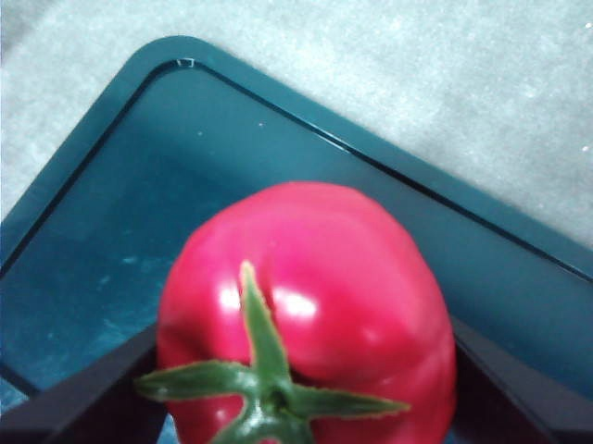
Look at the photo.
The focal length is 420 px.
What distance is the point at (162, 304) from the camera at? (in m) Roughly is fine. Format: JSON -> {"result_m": 0.10}
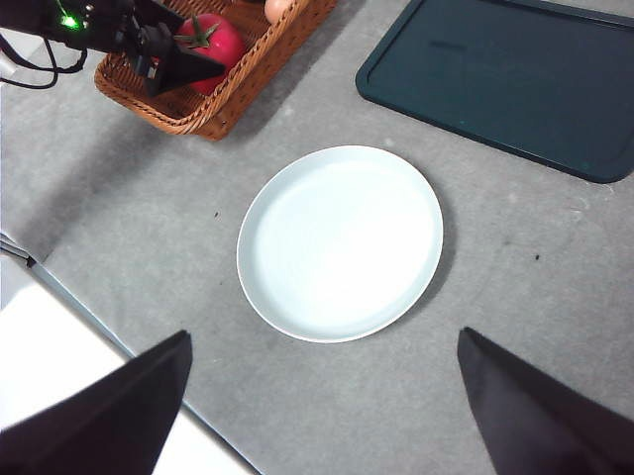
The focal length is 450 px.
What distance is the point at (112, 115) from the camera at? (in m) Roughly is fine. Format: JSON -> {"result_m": 0.57}
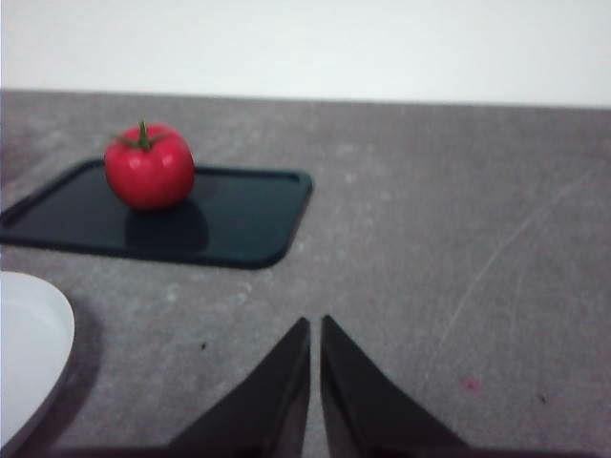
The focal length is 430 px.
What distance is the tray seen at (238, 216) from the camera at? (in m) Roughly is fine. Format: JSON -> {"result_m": 0.39}
